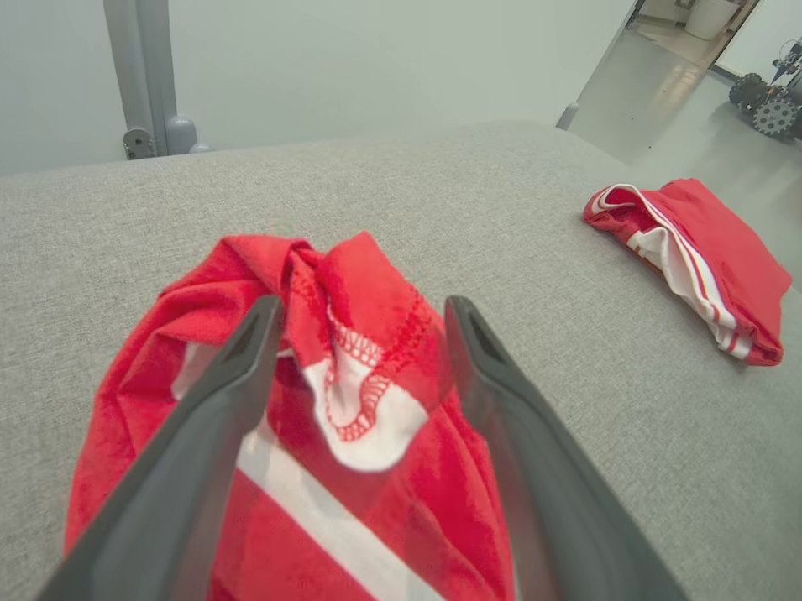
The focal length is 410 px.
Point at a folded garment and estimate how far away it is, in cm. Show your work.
Pixel: (694, 258)
Edges: (625, 184), (780, 331)
Size in pixels = √((780 - 625)² + (331 - 184)²) = 214 px
Real size ≈ 15.1 cm
Distance from the camera = focal length × real size / size in pixels = 410 × 15.1 / 214 = 28.9 cm
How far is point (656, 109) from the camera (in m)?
2.34
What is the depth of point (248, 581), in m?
0.10
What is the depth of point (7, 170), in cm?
50.4
